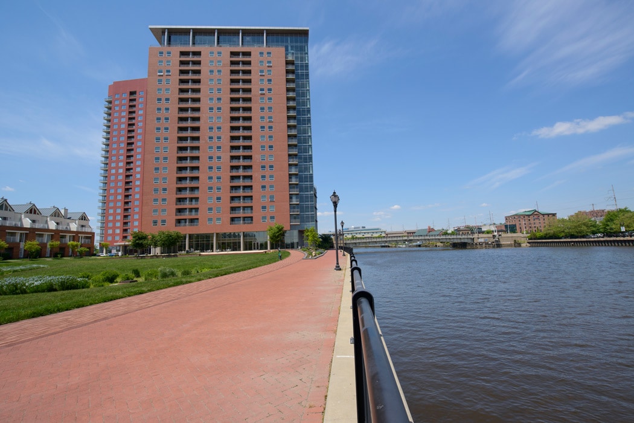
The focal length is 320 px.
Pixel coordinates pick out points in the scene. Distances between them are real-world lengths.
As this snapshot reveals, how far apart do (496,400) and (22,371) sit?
8082 mm

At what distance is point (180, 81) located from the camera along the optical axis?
68062 millimetres

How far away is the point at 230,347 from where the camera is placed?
20.0ft

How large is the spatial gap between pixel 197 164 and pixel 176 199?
27.6 ft

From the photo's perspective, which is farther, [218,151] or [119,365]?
[218,151]

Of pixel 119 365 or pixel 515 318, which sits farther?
pixel 515 318

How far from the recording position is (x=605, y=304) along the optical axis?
39.1 feet

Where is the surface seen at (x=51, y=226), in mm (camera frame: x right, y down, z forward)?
(-57162, 3187, 68250)

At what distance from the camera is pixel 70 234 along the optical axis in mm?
71438

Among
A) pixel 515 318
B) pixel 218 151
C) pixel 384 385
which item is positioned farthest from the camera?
pixel 218 151

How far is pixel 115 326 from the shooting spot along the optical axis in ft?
26.5

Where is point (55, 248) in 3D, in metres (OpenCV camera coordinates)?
(-53.47, 7.48, 64.88)

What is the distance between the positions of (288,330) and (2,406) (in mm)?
4564

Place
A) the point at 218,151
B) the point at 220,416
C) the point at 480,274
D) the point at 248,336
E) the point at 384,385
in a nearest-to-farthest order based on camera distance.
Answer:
the point at 384,385
the point at 220,416
the point at 248,336
the point at 480,274
the point at 218,151

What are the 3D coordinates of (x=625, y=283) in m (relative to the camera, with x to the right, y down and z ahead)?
(16.95, 3.93, 17.42)

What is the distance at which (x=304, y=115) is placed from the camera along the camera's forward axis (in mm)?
73812

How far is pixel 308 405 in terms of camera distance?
385cm

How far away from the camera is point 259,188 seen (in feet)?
216

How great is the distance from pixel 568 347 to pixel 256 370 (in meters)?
7.43

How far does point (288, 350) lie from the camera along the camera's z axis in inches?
228

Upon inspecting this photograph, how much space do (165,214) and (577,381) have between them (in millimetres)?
67777

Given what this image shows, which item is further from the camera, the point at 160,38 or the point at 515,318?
the point at 160,38

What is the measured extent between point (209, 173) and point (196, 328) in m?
62.1
